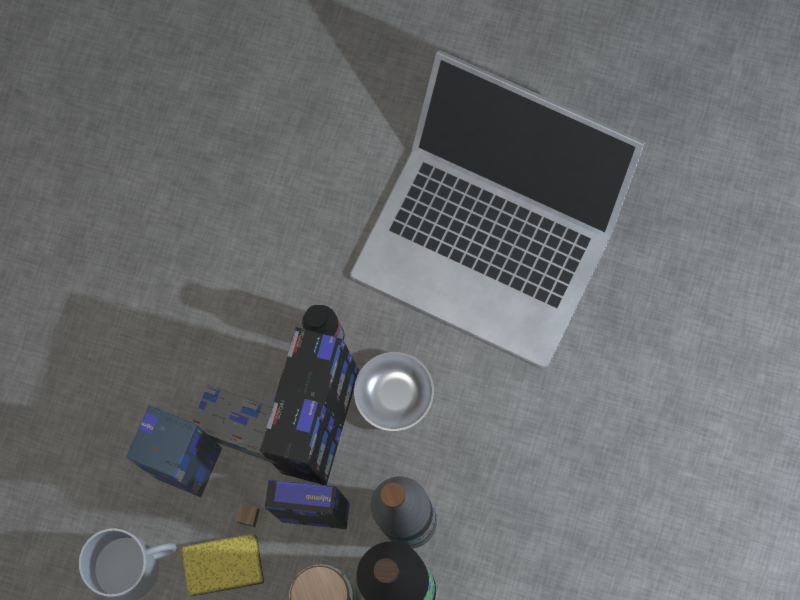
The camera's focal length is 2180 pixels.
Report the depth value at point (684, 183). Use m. About 3.09 m
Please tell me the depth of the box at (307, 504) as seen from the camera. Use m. About 2.85 m
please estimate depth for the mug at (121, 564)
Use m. About 3.03 m
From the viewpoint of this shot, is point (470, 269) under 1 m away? Nope
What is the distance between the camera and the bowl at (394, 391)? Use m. About 3.05 m
